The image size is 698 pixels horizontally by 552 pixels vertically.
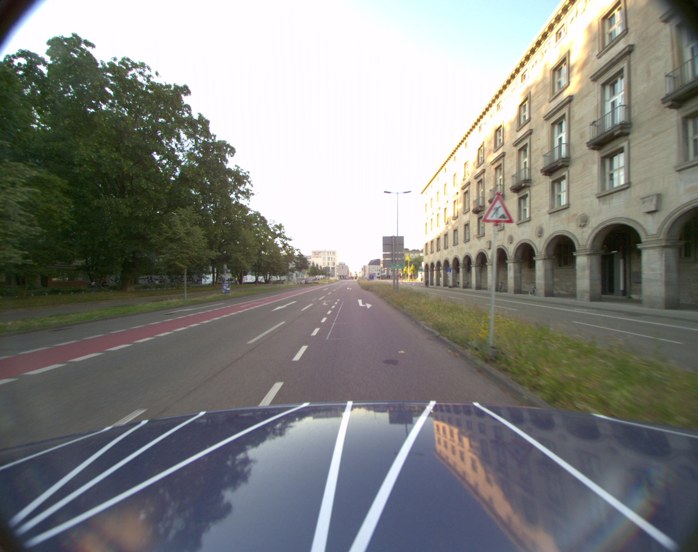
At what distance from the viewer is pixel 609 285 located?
17.9m

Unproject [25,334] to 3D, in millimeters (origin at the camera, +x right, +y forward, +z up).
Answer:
(-10690, 8062, -1840)

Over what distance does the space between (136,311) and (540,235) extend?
27.6 m

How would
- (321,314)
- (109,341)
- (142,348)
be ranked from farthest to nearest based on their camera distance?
(321,314) > (109,341) > (142,348)

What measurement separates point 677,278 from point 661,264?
37.8 inches

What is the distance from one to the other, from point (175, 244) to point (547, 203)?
1090 inches

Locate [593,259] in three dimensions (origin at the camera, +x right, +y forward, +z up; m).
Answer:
(15.19, 15.32, 1.19)

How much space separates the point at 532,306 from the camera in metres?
15.3

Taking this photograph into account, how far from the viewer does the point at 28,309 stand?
42.0 feet

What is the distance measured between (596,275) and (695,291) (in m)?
3.86

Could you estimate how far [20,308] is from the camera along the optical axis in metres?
12.7

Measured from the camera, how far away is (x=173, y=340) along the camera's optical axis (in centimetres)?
724

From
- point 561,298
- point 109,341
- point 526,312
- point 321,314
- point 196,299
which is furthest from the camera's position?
point 196,299

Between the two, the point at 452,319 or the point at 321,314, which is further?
the point at 321,314

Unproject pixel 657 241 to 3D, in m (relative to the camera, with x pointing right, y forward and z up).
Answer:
(14.87, 11.86, 1.81)

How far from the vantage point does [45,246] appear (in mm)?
14599

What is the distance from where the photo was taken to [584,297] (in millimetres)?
15701

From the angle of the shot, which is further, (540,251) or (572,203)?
(540,251)

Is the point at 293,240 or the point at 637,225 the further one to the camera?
the point at 293,240

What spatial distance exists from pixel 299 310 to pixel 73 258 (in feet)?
60.5

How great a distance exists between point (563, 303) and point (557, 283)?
820 cm

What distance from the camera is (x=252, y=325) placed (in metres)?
9.09

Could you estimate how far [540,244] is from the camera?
1944cm
